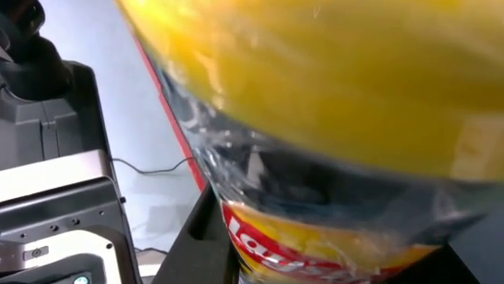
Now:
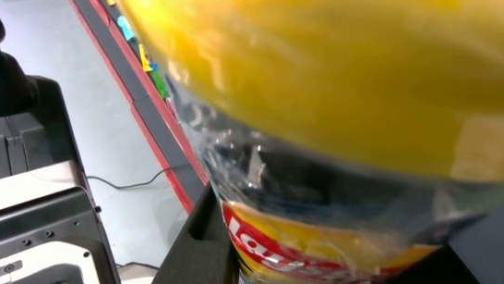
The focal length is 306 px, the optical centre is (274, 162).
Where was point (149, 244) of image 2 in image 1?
[167, 231]
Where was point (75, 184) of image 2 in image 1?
[102, 173]
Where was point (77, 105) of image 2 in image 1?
[109, 88]
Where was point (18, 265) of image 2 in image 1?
[45, 251]
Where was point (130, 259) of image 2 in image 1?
[149, 244]
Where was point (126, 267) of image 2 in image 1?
[144, 252]
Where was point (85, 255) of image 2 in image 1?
[108, 247]
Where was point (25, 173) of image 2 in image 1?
[56, 159]
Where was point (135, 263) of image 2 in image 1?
[153, 249]
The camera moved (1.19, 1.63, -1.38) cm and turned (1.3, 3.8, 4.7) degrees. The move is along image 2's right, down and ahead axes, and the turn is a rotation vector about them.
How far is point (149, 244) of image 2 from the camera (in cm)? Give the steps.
Match in image 1: (167, 231)
Lens distortion: small
Corrected for the turn = (167, 231) rotated by (-1.3, -3.8, -4.7) degrees = (150, 250)
Shift in y = 250 - 244 = 6 px, too small to triangulate
Estimated depth ~ 114.3 cm
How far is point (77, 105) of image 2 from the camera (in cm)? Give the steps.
Match in image 1: (109, 88)
Lens distortion: small
Corrected for the turn = (109, 88) rotated by (-1.3, -3.8, -4.7) degrees = (77, 108)
Shift in y = 108 - 105 = 3 px, too small to triangulate
Estimated depth ~ 146.7 cm
